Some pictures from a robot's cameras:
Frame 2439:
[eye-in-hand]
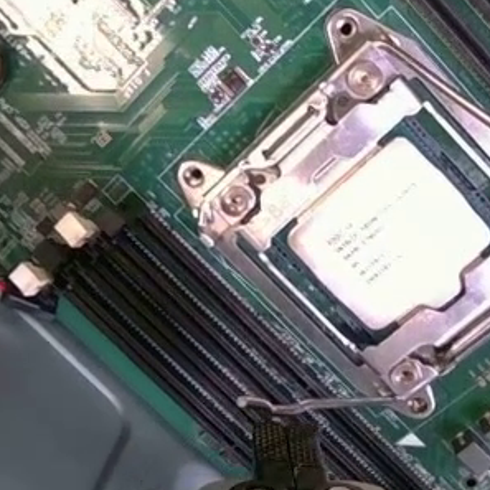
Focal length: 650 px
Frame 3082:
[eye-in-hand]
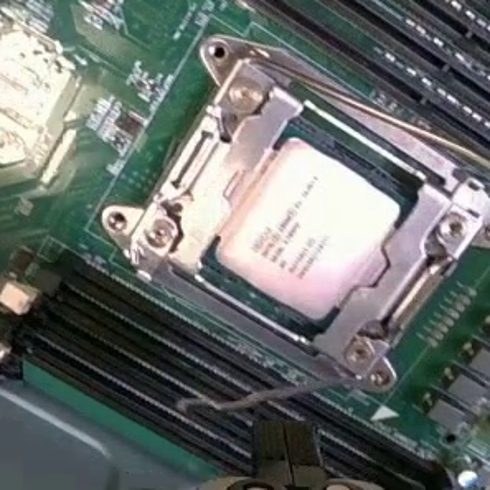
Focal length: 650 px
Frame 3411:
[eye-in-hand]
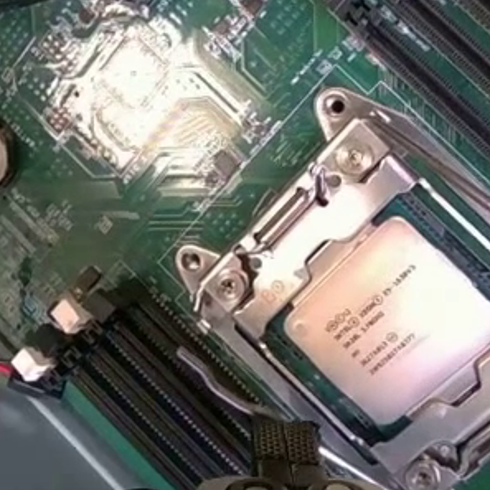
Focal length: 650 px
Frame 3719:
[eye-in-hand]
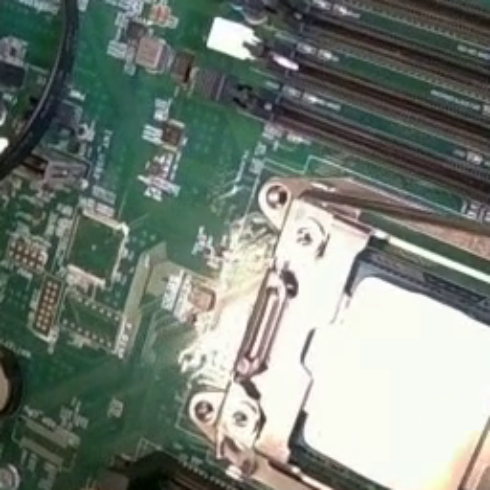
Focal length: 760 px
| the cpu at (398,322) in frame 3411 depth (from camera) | 0.157 m |
